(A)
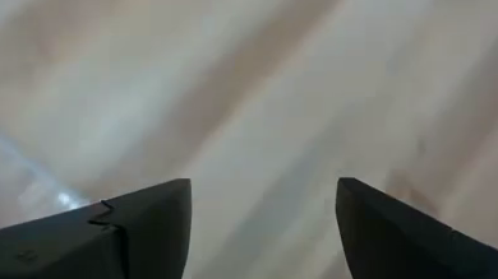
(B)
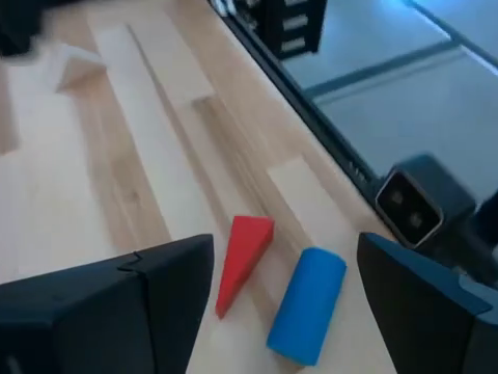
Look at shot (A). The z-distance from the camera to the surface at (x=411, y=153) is 0.258 m.
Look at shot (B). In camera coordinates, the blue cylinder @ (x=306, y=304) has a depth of 0.185 m.
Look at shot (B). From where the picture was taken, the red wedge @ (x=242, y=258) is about 0.200 m away.
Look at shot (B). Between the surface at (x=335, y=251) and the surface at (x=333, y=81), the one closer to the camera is the surface at (x=335, y=251).
